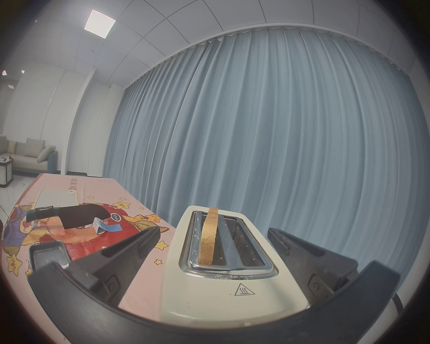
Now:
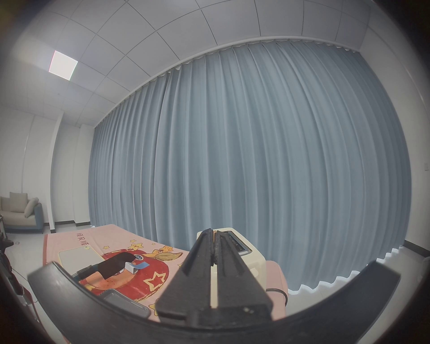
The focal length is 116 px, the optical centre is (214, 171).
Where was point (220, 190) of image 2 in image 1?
[236, 171]
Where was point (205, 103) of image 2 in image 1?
[242, 75]
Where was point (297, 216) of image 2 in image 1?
[315, 227]
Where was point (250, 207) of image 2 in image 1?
[265, 200]
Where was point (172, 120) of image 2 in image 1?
[203, 87]
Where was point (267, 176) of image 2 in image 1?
[295, 170]
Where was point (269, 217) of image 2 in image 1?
[284, 218]
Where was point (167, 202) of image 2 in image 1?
[176, 171]
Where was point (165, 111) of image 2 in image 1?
[197, 78]
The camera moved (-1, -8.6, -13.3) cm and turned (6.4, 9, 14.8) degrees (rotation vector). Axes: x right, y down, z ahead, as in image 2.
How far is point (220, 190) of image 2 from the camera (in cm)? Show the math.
Match in image 1: (236, 171)
Lens distortion: small
With the camera's turn undone = (236, 171) rotated by (-6.4, -9, -14.8) degrees = (219, 181)
Disparity in y = 181 - 190 = -9 px, too small to triangulate
Depth by eye ≈ 95.2 cm
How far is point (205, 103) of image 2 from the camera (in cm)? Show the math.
Match in image 1: (242, 75)
Lens distortion: too large to triangulate
Depth by eye ≈ 107.0 cm
